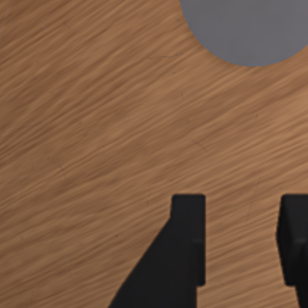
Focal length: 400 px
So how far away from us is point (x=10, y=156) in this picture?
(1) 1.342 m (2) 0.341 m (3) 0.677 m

(2)

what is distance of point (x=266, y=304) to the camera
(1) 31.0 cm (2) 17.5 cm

(1)

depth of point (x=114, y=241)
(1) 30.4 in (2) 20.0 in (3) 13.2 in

(3)

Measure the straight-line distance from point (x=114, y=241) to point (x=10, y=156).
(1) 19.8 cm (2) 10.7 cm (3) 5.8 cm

(2)

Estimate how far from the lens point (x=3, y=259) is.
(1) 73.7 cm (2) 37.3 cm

(2)

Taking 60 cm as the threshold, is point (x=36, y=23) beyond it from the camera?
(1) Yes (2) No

(2)

